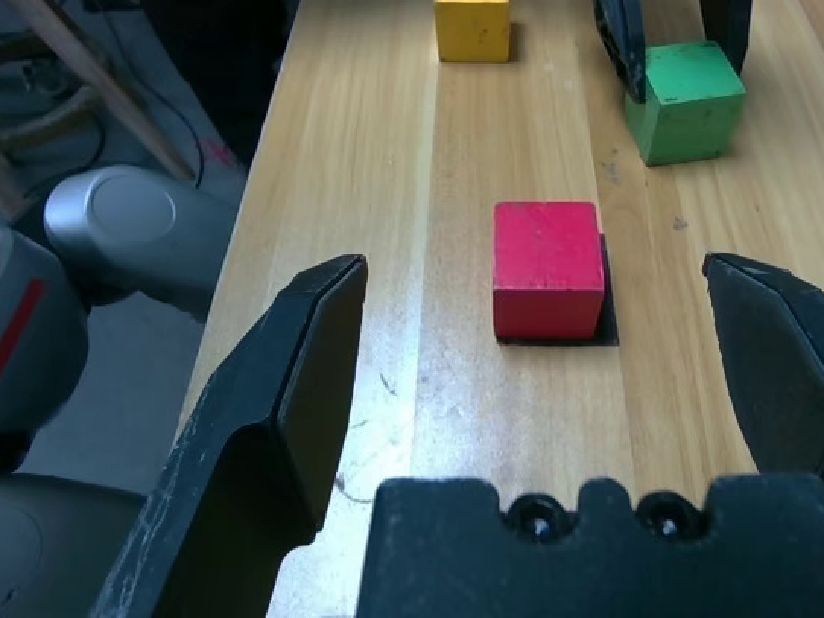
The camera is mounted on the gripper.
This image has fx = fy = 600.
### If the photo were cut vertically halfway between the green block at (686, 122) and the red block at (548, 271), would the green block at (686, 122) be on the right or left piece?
Right.

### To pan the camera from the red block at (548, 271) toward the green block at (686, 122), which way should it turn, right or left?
Right.

